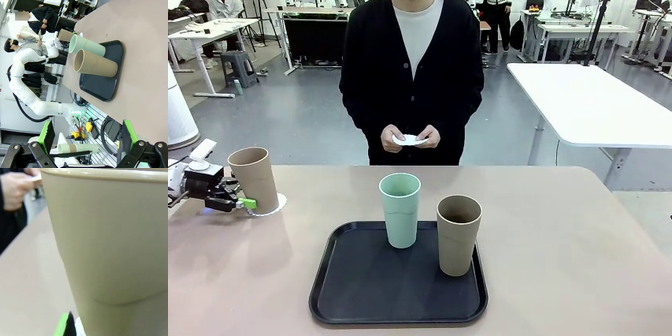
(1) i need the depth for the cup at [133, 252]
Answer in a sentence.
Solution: The cup at [133, 252] sits about 5.4 centimetres away.
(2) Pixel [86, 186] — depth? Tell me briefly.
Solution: Maybe 4.7 centimetres.
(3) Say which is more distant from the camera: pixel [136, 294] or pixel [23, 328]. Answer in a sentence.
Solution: Pixel [23, 328] is the farther one.
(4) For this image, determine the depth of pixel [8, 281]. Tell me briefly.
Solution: 25.5 centimetres.
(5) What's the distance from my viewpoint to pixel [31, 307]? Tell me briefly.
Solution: Close to 21.4 centimetres.
